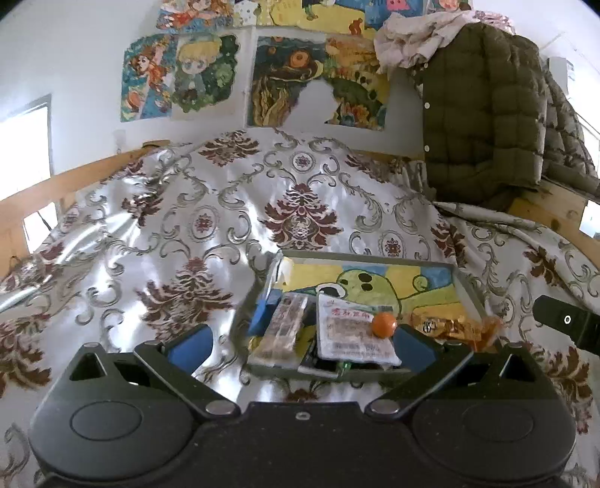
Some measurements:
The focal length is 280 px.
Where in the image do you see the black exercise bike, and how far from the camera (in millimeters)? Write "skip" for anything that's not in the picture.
skip
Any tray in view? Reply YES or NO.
YES
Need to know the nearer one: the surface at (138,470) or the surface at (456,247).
the surface at (138,470)
